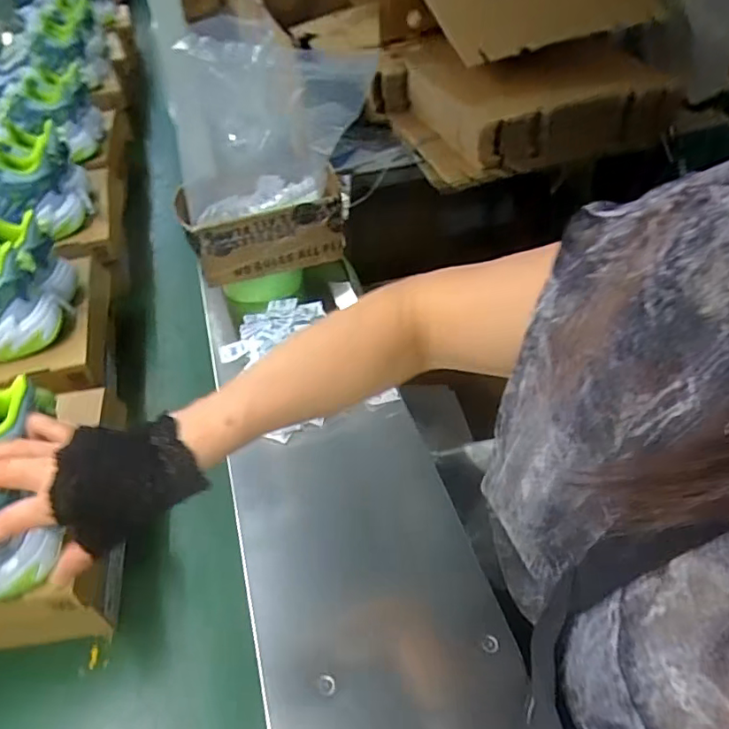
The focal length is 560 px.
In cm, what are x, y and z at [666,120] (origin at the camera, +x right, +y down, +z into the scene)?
(58.7, -47.3, 123.6)

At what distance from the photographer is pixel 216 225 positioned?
799mm

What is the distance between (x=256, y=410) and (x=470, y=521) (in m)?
0.635

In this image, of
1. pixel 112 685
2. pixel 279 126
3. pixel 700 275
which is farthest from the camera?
pixel 279 126

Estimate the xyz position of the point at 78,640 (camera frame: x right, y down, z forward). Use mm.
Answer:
(-301, 290, 540)

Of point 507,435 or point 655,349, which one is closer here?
point 655,349

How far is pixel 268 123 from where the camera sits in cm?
77.1

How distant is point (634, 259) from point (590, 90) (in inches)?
48.65

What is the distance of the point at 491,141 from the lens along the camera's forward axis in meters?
1.076

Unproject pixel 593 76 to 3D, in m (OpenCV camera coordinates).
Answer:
(0.474, -0.602, 1.315)

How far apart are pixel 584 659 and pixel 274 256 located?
72.6 centimetres

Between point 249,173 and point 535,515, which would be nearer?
point 535,515

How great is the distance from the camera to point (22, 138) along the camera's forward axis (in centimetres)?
89.7

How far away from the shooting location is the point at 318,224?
855 mm

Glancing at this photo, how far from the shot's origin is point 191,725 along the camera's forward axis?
0.491m

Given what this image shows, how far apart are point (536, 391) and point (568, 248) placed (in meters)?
0.069

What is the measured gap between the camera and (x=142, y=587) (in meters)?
0.581

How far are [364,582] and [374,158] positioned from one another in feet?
3.132

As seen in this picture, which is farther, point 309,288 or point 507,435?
point 309,288

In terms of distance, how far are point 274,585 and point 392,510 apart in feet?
0.528

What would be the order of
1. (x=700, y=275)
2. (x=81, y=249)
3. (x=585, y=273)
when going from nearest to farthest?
(x=700, y=275), (x=585, y=273), (x=81, y=249)

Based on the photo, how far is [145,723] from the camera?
48.2cm

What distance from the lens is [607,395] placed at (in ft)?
0.836
